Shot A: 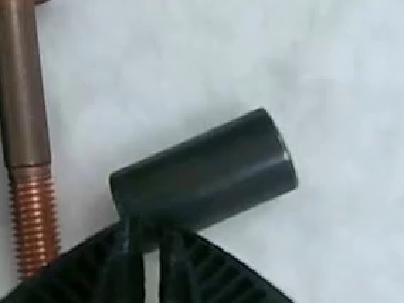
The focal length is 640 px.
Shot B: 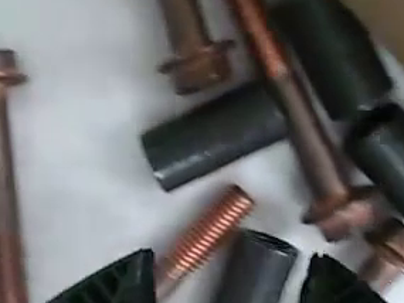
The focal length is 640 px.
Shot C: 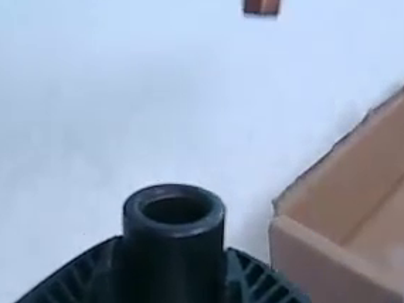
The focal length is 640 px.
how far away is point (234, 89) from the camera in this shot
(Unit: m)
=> Roughly 0.300 metres
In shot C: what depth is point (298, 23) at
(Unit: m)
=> Roughly 0.340 metres
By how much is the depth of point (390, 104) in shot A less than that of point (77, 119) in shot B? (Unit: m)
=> 0.036 metres
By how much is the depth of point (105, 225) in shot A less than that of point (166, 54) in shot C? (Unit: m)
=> 0.196 metres
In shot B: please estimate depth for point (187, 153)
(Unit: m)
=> Roughly 0.154 metres
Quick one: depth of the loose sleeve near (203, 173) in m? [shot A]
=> Roughly 0.120 metres
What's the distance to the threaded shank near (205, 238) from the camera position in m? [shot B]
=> Roughly 0.164 metres
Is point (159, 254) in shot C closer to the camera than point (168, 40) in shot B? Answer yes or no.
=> Yes
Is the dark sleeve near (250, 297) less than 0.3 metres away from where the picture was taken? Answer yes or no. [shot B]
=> Yes
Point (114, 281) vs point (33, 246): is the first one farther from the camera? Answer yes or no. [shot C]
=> No
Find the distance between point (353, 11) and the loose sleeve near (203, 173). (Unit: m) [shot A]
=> Roughly 0.047 metres
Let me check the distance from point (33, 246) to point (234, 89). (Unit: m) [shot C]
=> Roughly 0.120 metres
